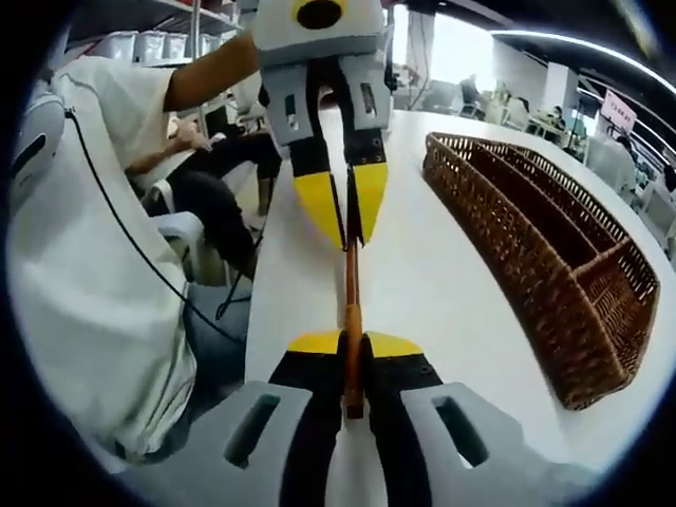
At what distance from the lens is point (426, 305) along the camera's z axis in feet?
0.45

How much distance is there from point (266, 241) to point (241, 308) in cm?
23.9

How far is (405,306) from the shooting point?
13.7 cm

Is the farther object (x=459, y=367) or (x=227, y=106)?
(x=227, y=106)

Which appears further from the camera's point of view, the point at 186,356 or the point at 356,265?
the point at 186,356

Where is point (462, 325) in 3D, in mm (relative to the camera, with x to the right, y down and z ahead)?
(72, 58, 123)

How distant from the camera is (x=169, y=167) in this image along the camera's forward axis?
65.9 centimetres

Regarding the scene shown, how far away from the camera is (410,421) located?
0.139ft

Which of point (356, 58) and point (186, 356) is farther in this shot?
point (186, 356)

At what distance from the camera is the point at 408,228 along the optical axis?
197 millimetres

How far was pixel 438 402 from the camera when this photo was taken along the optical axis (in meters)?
0.05

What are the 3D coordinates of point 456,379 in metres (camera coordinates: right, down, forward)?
(0.061, 0.081, 0.097)

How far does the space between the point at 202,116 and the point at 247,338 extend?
222.3cm

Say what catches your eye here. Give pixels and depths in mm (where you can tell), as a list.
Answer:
- tabletop (423,285): 149 mm
- wicker tray (549,264)

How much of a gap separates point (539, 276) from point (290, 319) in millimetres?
168

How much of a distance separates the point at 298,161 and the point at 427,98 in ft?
10.83

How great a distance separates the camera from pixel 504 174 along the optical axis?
0.734 ft

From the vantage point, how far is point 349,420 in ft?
0.28
